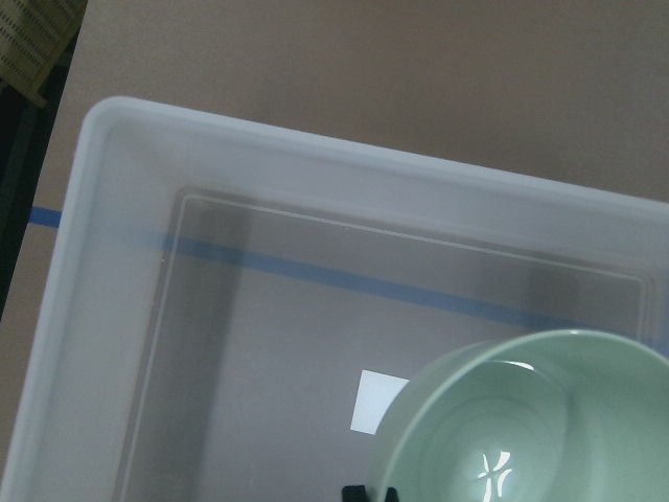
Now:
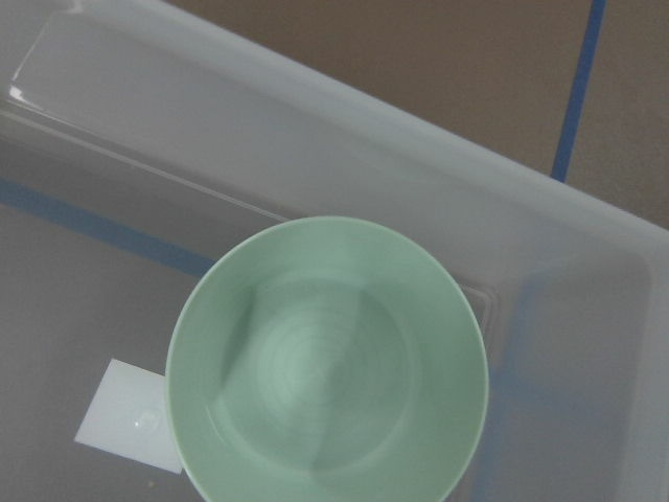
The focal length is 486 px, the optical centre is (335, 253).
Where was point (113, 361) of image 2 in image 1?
[364, 372]
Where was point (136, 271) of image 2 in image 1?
[366, 305]
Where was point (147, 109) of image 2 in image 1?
[370, 195]
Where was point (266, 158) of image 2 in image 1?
[458, 213]
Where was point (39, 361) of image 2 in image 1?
[317, 378]
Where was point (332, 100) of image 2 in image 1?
[532, 190]
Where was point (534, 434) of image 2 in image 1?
out of view
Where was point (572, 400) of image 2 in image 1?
out of view
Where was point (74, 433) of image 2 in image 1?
[349, 424]
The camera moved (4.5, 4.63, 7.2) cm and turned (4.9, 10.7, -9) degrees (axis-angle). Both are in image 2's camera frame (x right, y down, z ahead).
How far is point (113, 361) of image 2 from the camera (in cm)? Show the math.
Match in image 1: (364, 372)
Lens distortion: small
Without the rotation = (364, 372) rotated by (-4.9, -10.7, 9) degrees = (250, 414)
Shift in x = 250 - 113 = 137 px
Pixels from centre = 250 - 335 = -85 px
Depth = (focal length · move right - pixels from centre · move ahead) / shift = (486 · 4.5 - (-85) · 7.2) / 137 = (2187 - (-612)) / 137 = 2799 / 137 = 20.4 cm
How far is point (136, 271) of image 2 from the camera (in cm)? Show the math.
Match in image 1: (366, 305)
Lens distortion: small
Without the rotation = (366, 305) rotated by (-4.9, -10.7, 9) degrees = (263, 345)
Shift in x = 263 - 136 = 127 px
Pixels from centre = 263 - 335 = -72 px
Depth = (focal length · move right - pixels from centre · move ahead) / shift = (486 · 4.5 - (-72) · 7.2) / 127 = (2187 - (-518.4)) / 127 = 2705.4 / 127 = 21.3 cm
